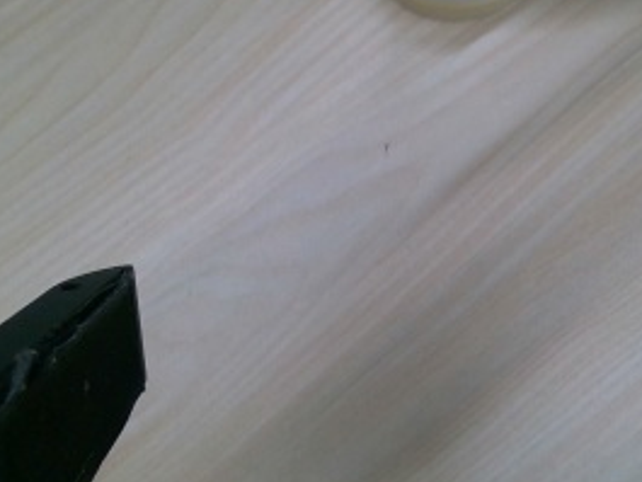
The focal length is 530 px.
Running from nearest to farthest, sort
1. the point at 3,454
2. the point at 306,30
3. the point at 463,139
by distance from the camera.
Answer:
the point at 3,454 → the point at 463,139 → the point at 306,30

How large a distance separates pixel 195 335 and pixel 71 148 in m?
0.096

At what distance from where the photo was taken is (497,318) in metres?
0.176

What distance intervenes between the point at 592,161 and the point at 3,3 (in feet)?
0.860

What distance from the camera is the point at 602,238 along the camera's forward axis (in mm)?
177

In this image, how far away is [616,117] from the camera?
0.614 feet

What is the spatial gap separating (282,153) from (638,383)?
149 millimetres

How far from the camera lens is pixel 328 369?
18.3 cm

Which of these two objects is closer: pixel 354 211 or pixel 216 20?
pixel 354 211

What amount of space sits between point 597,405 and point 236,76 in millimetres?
182

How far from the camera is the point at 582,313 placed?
0.172 metres

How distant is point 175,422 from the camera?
0.187m

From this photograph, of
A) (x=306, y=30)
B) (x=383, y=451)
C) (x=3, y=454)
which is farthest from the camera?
(x=306, y=30)

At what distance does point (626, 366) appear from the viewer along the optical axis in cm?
16.6

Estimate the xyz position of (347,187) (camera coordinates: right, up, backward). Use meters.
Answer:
(0.010, 0.020, -0.197)

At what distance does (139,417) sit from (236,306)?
2.07 inches

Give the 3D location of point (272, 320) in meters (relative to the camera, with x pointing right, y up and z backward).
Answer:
(-0.017, -0.029, -0.190)

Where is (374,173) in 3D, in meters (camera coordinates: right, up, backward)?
(0.020, 0.025, -0.197)

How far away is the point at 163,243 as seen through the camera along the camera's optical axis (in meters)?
0.204

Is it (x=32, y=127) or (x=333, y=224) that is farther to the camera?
(x=32, y=127)

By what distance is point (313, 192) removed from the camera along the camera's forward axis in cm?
19.9

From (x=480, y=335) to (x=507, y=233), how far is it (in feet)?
0.123

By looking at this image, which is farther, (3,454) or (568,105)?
(568,105)
